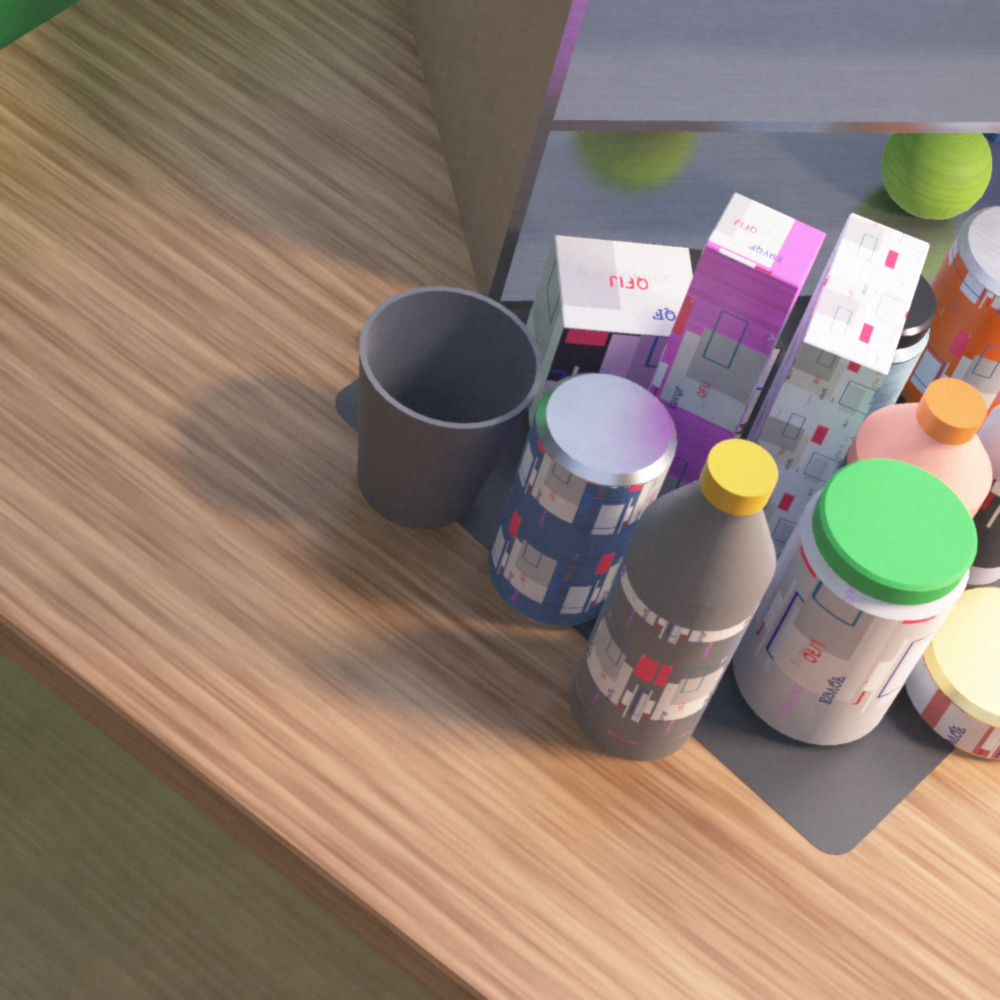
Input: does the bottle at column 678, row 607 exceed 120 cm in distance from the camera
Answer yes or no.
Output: no
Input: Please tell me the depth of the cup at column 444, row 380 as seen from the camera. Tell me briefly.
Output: I'd say 108.2 cm.
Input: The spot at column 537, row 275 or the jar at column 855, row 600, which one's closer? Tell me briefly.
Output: Looks like the jar at column 855, row 600.
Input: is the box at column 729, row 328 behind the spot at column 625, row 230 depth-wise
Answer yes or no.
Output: no
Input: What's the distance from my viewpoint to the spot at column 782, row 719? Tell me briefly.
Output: Looks like 103.0 cm.
